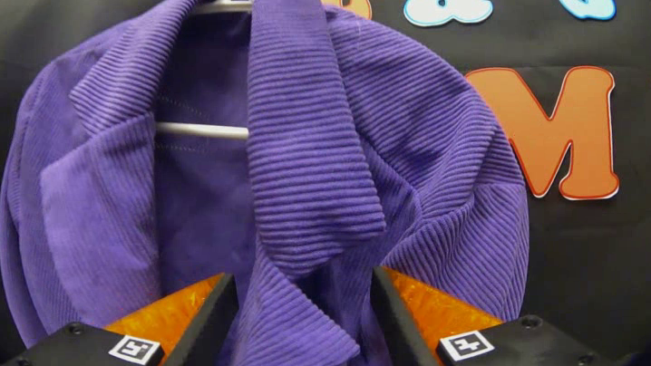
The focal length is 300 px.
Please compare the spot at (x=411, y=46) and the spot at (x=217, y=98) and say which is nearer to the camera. The spot at (x=411, y=46) sits closer.
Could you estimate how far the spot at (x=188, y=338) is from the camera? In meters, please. Roughly 0.083 meters from the viewpoint.
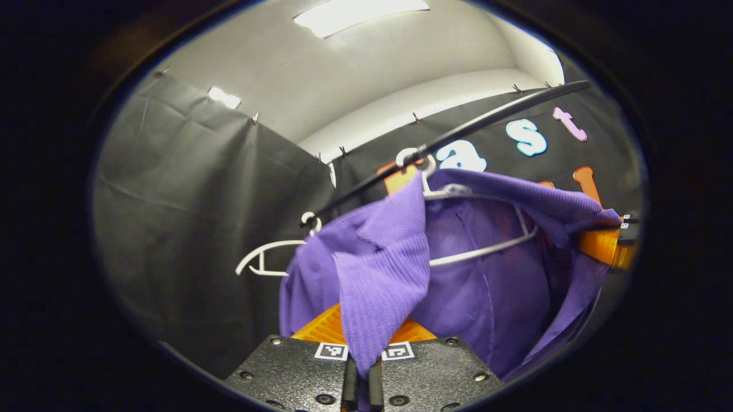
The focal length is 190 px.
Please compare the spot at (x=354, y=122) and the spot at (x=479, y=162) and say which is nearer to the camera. The spot at (x=479, y=162) sits closer.
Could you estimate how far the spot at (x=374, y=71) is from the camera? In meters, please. Roughly 1.732 meters from the viewpoint.
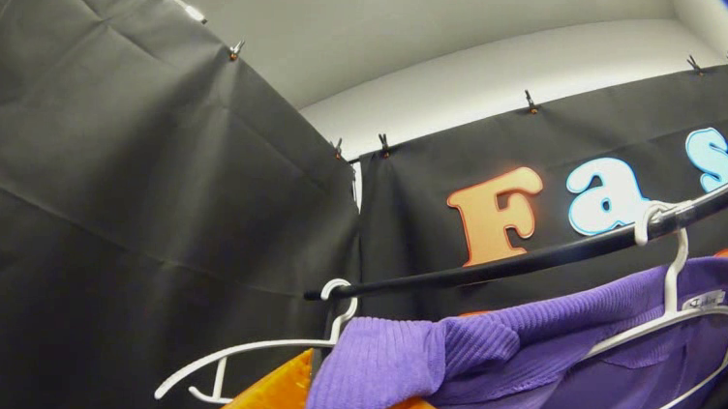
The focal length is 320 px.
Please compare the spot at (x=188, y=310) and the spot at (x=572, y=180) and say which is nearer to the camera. The spot at (x=188, y=310) sits closer.
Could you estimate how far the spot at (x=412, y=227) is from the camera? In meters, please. Roughly 0.890 meters from the viewpoint.
